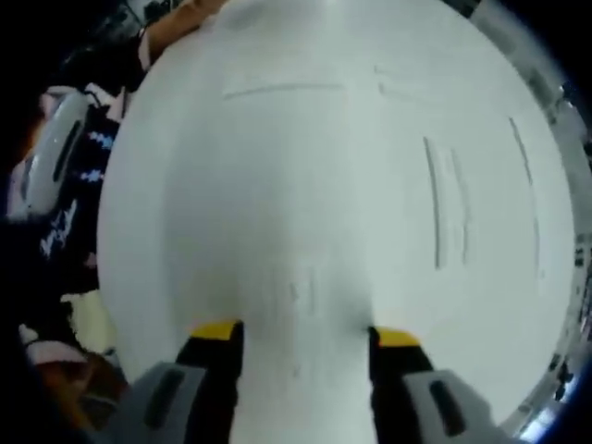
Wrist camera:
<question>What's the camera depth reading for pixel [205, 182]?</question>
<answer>The depth is 11.8 cm.</answer>
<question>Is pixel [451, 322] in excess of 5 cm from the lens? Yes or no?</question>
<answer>yes</answer>
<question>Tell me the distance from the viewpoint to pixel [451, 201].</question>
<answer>That's 10.9 cm.</answer>
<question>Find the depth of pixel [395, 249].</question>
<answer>11.0 cm.</answer>
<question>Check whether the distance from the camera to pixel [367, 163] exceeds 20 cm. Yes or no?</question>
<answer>no</answer>
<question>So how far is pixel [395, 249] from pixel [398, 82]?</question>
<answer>My estimate is 14.8 cm.</answer>
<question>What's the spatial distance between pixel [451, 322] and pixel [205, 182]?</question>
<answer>I get 20.7 cm.</answer>
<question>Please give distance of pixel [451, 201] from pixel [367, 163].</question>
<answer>Roughly 7.0 cm in a straight line.</answer>
